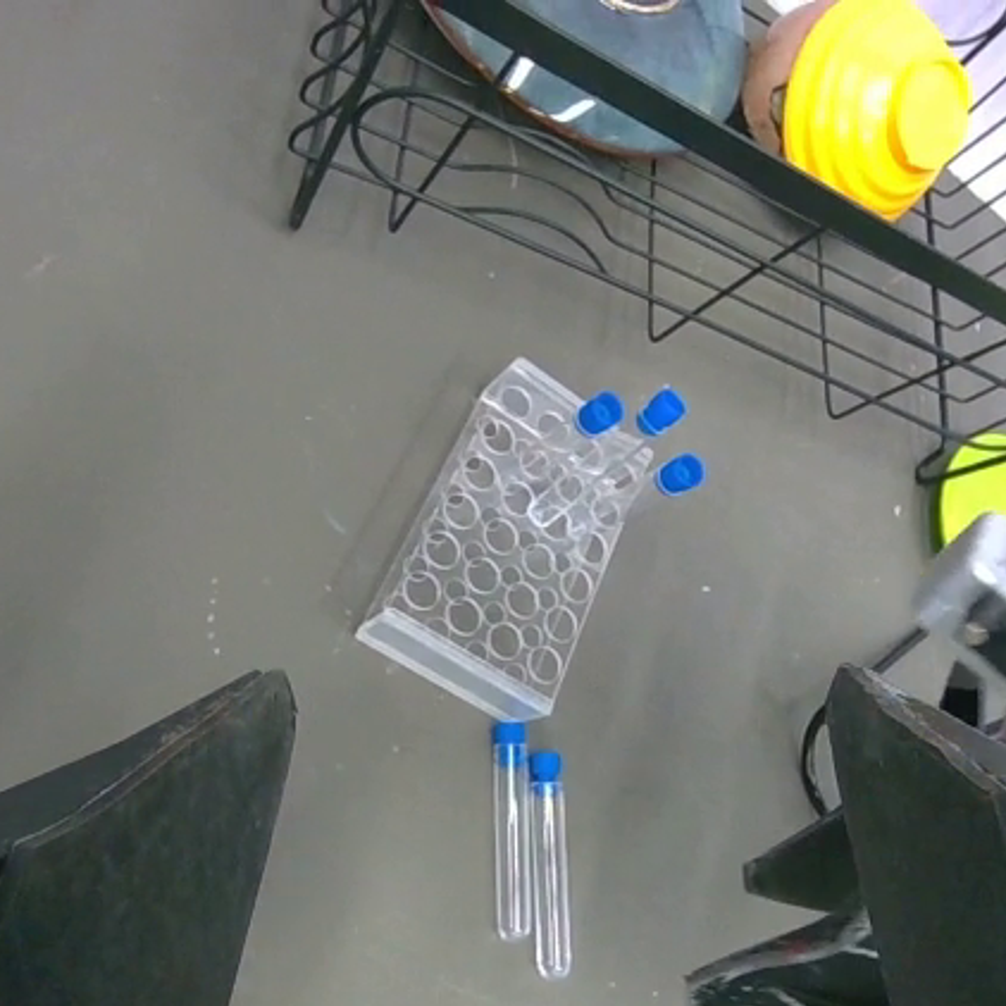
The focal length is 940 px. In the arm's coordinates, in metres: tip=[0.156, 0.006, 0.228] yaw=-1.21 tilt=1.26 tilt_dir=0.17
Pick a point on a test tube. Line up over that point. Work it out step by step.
Test tube: at (547, 797)
Spot straight below the gripper: (253, 803)
Offset right in the picture: about 0.117 m
Offset up in the picture: about 0.008 m
Picture right, in the arm's axes = (cos(yaw), sin(yaw)) = (cos(-1.21), sin(-1.21)) = (0.353, -0.936)
Picture up, in the arm's axes = (-sin(yaw), cos(yaw)) = (0.936, 0.353)
Move = offset right * picture right + offset up * picture up = 0.117 * (0.353, -0.936) + 0.008 * (0.936, 0.353) = (0.049, -0.107) m
New position = tip + move = (0.156, 0.006) + (0.049, -0.107) = (0.205, -0.101) m
Distance to move = sqrt(0.049^2 + (-0.107)^2) = 0.118 m
Lined up before the move (within 0.02 m)? 0.118 >= 0.02, so no
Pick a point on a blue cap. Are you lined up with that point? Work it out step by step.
Blue cap: at (663, 411)
Spot straight below the gripper: (253, 803)
Offset right in the picture: about 0.119 m
Offset up in the picture: about 0.144 m
Picture right, in the arm's axes = (cos(yaw), sin(yaw)) = (cos(-1.21), sin(-1.21)) = (0.353, -0.936)
Picture up, in the arm's axes = (-sin(yaw), cos(yaw)) = (0.936, 0.353)
Move = offset right * picture right + offset up * picture up = 0.119 * (0.353, -0.936) + 0.144 * (0.936, 0.353) = (0.177, -0.061) m
New position = tip + move = (0.156, 0.006) + (0.177, -0.061) = (0.333, -0.055) m
Distance to move = sqrt(0.177^2 + (-0.061)^2) = 0.187 m
Lined up (within 0.02 m)? 0.187 >= 0.02, so no
